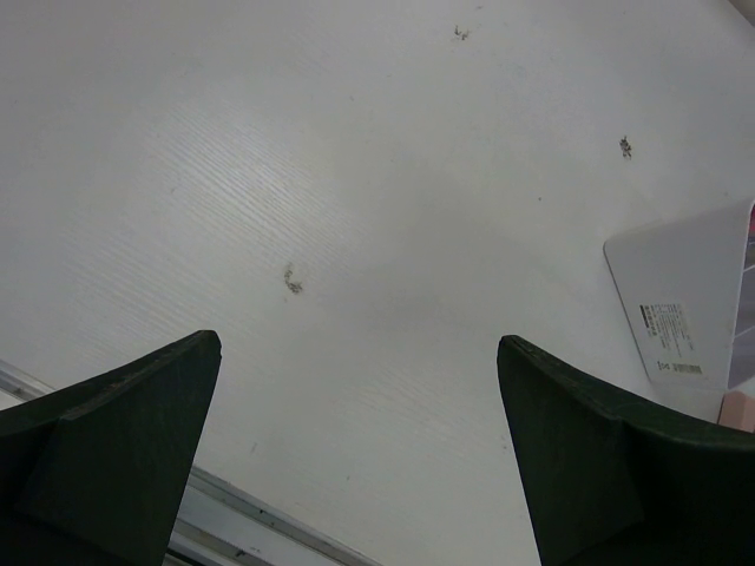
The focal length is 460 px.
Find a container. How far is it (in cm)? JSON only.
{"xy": [691, 313], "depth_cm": 36.4}
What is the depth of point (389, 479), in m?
0.340
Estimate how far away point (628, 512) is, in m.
0.073
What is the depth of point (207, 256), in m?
0.320
